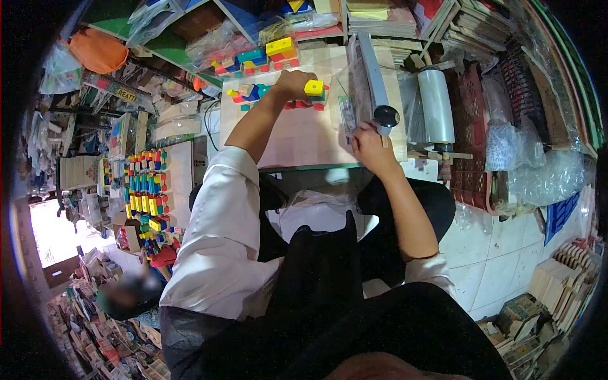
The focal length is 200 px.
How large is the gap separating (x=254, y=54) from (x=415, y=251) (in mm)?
680

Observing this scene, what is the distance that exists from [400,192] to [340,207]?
52.9 cm

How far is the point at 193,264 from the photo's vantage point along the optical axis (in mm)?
144

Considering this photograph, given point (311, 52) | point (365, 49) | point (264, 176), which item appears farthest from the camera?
point (264, 176)

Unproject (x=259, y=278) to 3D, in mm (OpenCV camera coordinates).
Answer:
(-58, 94, 192)

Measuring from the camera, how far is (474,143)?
55.9 cm

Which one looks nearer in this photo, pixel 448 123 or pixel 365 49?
pixel 365 49

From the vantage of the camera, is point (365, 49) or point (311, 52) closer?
point (365, 49)

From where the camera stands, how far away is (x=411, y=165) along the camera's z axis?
80.0 centimetres

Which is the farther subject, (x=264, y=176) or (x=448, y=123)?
(x=264, y=176)

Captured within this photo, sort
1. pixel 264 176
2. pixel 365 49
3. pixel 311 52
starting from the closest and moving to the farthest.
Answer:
pixel 365 49 → pixel 311 52 → pixel 264 176

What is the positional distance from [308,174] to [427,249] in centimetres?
64.9

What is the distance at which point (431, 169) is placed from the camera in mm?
788

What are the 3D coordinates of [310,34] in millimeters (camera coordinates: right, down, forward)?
(-7, -499, 468)

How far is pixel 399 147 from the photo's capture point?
1.673 feet

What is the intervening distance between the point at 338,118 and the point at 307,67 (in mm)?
203

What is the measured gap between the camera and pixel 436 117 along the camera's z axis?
0.55 meters

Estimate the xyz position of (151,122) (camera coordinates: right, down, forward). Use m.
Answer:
(-1.054, -0.458, 0.881)

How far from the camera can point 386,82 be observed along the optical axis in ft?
1.59

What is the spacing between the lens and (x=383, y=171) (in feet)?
1.16

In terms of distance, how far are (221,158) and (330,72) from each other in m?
0.47

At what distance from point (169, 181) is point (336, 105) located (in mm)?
848

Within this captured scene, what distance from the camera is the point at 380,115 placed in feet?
1.05
